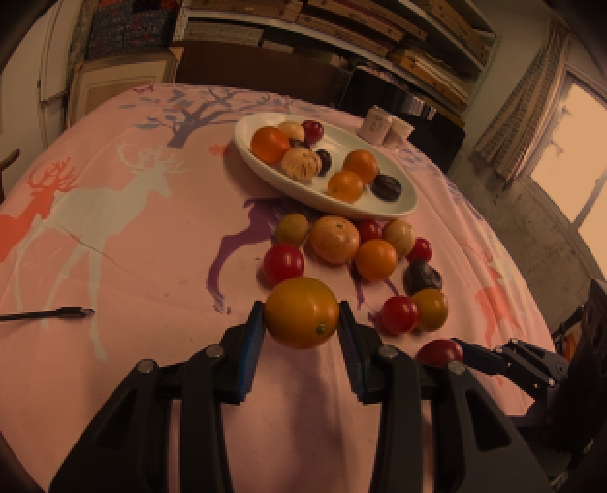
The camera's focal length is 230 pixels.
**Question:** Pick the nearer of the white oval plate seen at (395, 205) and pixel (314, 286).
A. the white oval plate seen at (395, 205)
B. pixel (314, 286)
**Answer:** B

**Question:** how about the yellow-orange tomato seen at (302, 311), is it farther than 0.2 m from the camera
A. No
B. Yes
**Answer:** A

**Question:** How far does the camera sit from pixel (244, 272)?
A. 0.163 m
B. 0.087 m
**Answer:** A

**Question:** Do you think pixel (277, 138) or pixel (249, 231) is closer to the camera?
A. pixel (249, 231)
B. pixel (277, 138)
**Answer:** A

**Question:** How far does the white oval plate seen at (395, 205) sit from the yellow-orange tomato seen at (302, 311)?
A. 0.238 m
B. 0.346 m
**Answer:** A

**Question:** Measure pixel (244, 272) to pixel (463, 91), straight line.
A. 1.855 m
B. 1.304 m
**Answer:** A

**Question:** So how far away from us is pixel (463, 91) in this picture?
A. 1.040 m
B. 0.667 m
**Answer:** A

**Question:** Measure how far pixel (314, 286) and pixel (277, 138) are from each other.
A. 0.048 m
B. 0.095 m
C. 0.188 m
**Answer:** C

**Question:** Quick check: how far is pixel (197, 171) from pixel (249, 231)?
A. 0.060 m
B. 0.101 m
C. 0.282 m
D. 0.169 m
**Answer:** B

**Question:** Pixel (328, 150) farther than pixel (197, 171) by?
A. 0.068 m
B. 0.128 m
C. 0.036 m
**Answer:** B

